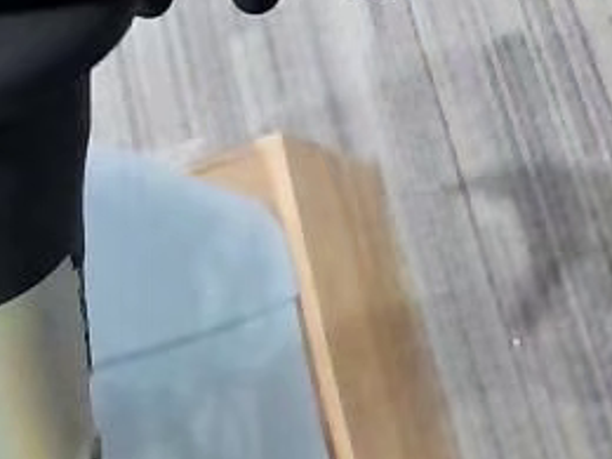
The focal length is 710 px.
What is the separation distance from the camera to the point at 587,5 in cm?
58.2

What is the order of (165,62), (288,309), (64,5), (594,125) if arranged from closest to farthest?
(64,5)
(288,309)
(594,125)
(165,62)

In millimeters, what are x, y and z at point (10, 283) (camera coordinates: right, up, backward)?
(-26, -5, -61)

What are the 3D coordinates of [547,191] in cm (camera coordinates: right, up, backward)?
(17.7, 3.1, -59.0)

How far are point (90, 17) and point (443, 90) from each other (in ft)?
1.914

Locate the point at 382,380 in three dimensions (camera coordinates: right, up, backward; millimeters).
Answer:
(51, -105, -543)

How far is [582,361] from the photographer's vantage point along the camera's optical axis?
1.901ft

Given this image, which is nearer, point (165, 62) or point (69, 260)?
point (69, 260)

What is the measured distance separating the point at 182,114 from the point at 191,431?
18.18 inches

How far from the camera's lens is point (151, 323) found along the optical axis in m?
0.303

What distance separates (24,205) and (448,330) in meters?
0.576

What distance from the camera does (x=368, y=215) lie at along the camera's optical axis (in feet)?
2.086

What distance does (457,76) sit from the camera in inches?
24.14

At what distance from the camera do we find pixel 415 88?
2.052 ft

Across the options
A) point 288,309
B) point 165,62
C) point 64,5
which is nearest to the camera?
point 64,5

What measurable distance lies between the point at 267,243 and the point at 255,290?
51 mm

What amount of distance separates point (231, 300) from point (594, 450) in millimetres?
328

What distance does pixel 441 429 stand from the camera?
61.4 cm

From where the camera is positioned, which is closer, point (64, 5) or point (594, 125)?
point (64, 5)

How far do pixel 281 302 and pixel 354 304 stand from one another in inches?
4.29

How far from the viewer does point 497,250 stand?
1.972 ft

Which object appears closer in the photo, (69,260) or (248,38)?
(69,260)

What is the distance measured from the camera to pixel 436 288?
2.024 feet
